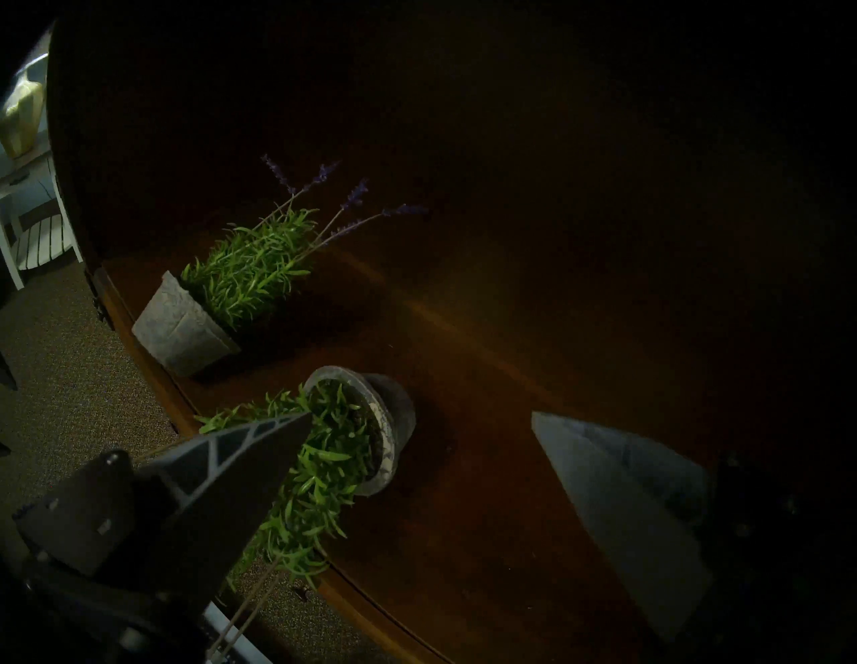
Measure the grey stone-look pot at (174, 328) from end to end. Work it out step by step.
Actual size ≈ 7.4 cm
Edge pixels: (149, 301), (208, 365)
Size in the image = √((208 - 149)² + (365 - 301)²) = 87 px
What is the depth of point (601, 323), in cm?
30.8
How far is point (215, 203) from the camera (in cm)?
47.2
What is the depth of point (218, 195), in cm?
47.1
